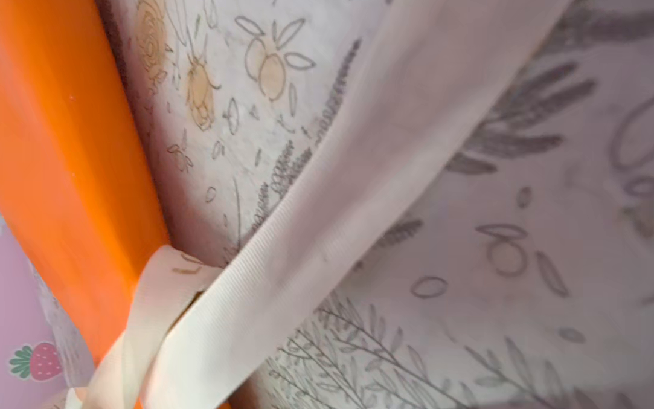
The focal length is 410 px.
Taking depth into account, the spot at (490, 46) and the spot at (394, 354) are 6.0 centimeters apart.
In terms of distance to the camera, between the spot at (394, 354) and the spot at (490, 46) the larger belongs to the spot at (394, 354).
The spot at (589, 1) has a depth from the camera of 6.0 centimeters.
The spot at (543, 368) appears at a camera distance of 7.1 centimeters.
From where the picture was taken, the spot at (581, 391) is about 6.8 centimeters away.
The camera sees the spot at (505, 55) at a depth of 6.8 centimeters.
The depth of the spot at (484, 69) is 7.0 centimeters.
